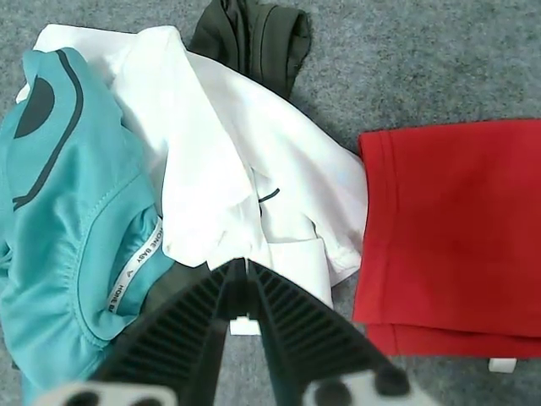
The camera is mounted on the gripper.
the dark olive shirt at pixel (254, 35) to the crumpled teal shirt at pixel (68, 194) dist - 15.7cm
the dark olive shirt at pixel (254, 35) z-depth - 26.1cm
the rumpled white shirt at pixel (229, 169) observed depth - 21.6cm
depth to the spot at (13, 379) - 28.5cm
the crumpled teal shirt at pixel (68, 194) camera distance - 21.7cm
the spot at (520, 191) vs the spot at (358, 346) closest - the spot at (358, 346)
